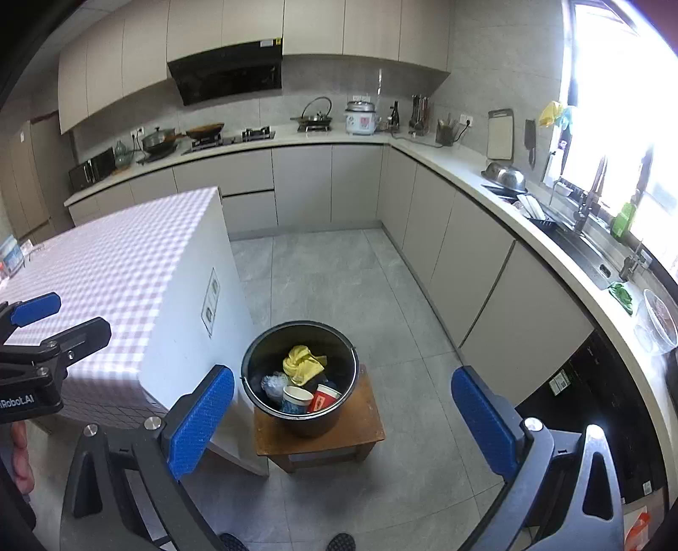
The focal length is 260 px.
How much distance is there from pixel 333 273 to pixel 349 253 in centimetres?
27.9

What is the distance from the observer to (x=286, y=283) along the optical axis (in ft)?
5.59

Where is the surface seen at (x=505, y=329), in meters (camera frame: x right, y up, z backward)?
(0.665, -0.152, -0.895)

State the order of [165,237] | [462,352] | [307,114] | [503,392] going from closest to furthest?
1. [165,237]
2. [503,392]
3. [462,352]
4. [307,114]

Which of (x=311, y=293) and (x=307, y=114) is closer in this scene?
(x=311, y=293)

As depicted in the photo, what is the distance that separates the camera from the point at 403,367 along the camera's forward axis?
127.3 centimetres

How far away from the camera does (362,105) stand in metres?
1.58

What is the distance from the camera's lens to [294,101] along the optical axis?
180.4cm

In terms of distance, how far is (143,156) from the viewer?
1692 millimetres

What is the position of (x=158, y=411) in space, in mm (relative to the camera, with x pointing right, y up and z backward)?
(-290, -189, -300)

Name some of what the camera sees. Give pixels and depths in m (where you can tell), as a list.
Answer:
- sink [585, 246]
- bucket [297, 418]: 0.429 m

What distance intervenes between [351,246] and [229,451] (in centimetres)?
174.1

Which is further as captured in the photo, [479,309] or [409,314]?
[409,314]

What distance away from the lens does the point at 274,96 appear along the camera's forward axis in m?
1.74

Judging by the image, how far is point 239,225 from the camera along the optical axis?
1990 millimetres

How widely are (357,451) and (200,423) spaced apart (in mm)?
920

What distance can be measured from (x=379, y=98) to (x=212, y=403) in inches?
102.28

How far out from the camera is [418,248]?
1.60 meters
